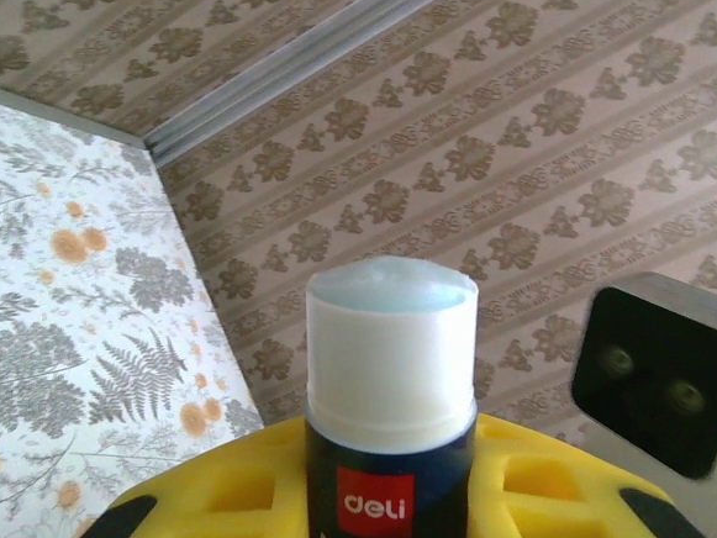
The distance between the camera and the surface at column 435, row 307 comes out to 5.8 centimeters.
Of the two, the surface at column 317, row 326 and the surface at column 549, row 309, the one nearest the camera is the surface at column 317, row 326.
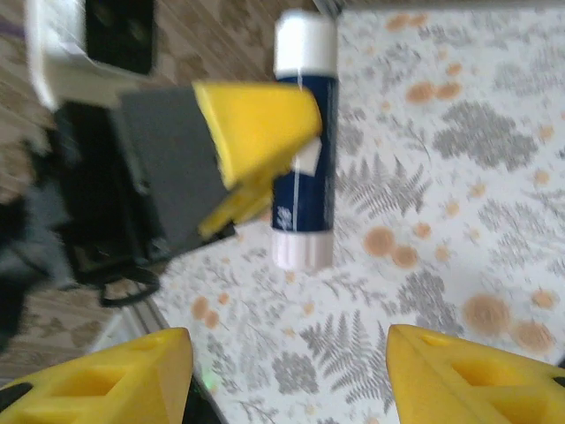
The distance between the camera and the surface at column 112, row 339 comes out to 70.1 centimeters.
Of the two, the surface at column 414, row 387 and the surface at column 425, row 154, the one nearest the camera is the surface at column 414, row 387.
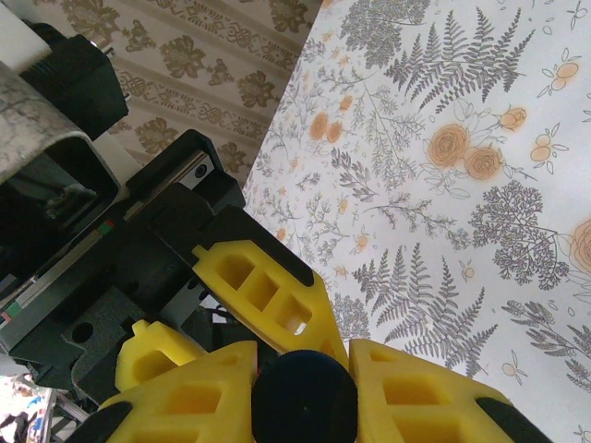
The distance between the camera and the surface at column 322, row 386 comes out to 8.0 centimeters.
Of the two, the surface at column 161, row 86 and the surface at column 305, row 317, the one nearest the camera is the surface at column 305, row 317.
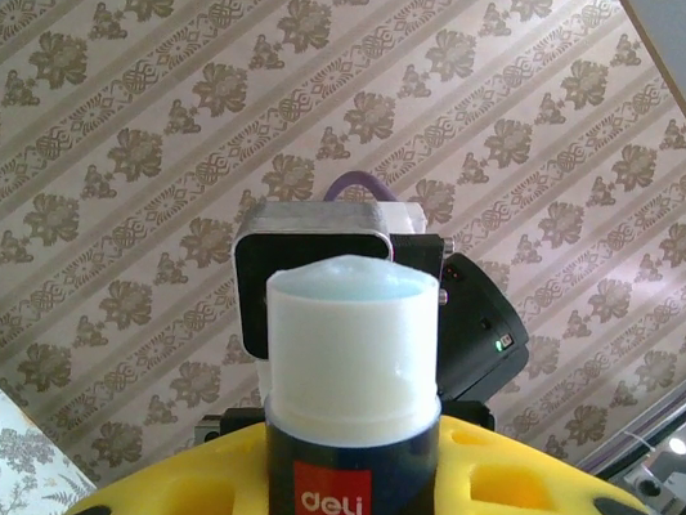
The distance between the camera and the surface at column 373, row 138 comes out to 67.1 centimeters.
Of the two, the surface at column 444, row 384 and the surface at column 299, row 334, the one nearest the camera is the surface at column 299, row 334.
